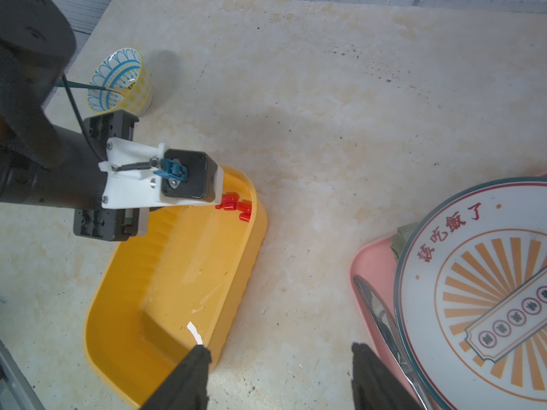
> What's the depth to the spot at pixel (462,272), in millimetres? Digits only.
200
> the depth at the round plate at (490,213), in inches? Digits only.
7.8
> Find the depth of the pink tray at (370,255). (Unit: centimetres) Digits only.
24.2
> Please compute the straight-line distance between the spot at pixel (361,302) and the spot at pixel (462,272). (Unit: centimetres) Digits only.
9.4
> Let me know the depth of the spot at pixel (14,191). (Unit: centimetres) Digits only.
14.0
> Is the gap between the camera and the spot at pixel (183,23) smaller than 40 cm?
no
